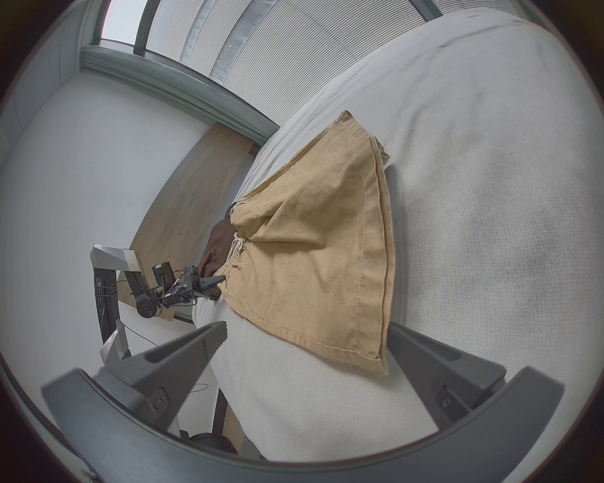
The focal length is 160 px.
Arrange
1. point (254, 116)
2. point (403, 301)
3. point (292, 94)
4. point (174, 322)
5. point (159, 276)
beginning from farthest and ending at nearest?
1. point (254, 116)
2. point (292, 94)
3. point (174, 322)
4. point (159, 276)
5. point (403, 301)

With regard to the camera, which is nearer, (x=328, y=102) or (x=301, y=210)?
(x=301, y=210)

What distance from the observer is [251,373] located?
0.20 meters

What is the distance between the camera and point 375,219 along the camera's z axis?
12.4cm

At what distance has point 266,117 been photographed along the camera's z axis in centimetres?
113.1

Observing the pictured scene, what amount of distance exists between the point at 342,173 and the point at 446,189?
0.10 metres

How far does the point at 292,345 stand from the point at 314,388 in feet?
0.18

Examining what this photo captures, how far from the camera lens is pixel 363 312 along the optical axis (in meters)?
0.11

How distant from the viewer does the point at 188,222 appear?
0.92 metres

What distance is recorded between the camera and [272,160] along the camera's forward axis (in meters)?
0.64

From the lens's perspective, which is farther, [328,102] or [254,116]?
[254,116]

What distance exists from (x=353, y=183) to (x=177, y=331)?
1.18m

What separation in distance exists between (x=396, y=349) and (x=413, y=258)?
0.253 feet

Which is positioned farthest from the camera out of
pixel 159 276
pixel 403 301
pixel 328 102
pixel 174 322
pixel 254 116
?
pixel 254 116

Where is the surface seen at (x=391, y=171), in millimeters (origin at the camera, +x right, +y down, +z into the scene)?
(105, -83, 166)

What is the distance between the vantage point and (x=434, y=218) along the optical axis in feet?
0.37

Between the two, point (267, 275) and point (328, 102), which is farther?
point (328, 102)

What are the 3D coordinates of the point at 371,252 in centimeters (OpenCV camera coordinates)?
(5.4, 0.8, 12.0)

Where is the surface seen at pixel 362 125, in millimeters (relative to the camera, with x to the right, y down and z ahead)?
(114, -217, 251)

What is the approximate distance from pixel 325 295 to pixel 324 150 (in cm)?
29.6

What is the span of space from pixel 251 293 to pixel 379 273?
0.854 ft

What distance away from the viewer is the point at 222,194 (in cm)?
108.7

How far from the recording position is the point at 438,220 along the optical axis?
4.33 inches
